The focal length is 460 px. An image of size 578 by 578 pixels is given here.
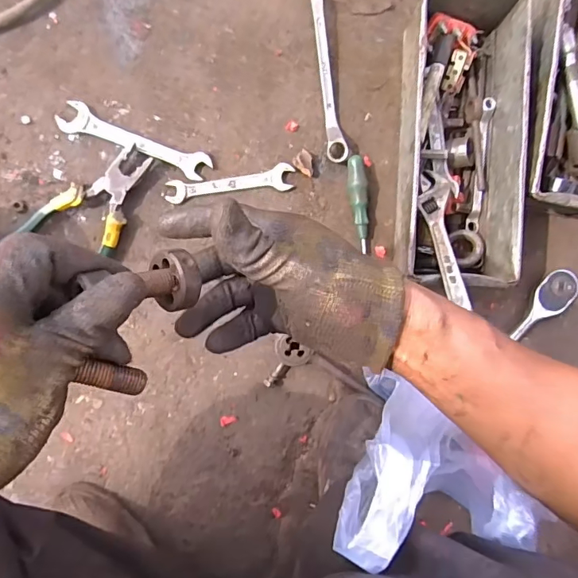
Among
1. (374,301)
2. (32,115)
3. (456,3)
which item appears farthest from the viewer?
(32,115)

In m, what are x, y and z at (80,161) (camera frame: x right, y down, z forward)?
(-0.240, -0.147, 0.541)

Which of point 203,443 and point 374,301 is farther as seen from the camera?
point 203,443

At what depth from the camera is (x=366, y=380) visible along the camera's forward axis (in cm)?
56.5

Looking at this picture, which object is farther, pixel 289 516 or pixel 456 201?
pixel 289 516

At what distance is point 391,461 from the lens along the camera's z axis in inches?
11.69

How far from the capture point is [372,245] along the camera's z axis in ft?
1.86

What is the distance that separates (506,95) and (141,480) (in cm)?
61.3

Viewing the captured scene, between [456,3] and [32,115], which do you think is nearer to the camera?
[456,3]

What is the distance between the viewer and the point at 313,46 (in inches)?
21.52

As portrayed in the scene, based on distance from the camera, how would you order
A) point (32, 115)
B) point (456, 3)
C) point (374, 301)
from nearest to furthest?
point (374, 301)
point (456, 3)
point (32, 115)

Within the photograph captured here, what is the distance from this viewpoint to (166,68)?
540 mm

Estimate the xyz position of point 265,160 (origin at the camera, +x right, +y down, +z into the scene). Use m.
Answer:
(-0.027, -0.156, 0.557)

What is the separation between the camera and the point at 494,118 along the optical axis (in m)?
0.53

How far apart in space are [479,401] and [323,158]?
367 mm

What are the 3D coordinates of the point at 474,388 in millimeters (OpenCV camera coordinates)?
(115, 62, 285)

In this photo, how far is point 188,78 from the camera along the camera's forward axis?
543 millimetres

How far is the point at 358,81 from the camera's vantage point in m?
0.56

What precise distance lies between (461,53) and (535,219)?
219 millimetres

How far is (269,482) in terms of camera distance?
0.57 metres

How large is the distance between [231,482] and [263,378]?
13.2 centimetres

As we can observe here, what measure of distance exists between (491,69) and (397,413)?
1.382 ft

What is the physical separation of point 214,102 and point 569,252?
0.48m
